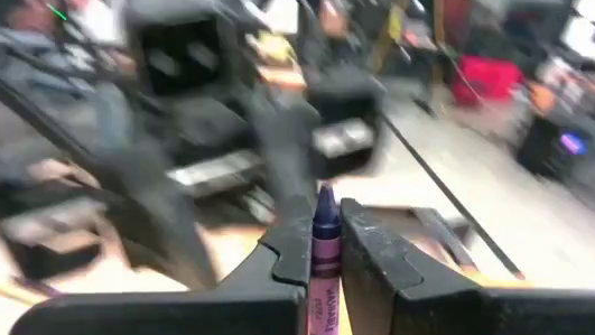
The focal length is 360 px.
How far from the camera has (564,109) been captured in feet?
9.91

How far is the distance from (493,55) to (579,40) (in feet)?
2.57

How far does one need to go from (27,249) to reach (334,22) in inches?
144.85

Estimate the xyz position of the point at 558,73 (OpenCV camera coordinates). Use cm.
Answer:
(233.4, -84.1, 318.2)

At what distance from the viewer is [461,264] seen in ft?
1.74

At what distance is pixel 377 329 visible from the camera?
71 millimetres

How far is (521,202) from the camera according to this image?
2.51 m

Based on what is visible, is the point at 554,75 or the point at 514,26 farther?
the point at 514,26

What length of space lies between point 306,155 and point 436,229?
524mm

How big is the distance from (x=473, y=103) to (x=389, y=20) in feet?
4.42

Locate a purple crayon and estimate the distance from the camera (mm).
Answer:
(324, 236), 92 mm

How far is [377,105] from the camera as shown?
0.626ft

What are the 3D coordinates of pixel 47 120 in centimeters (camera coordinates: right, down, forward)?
(-33.8, -6.4, 48.9)

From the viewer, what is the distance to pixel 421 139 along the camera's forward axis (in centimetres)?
333.0

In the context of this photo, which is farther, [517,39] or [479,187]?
[517,39]

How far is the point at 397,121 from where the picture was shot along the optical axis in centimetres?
363.9

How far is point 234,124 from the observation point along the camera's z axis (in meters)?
0.18

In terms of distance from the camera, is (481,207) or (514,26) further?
(514,26)
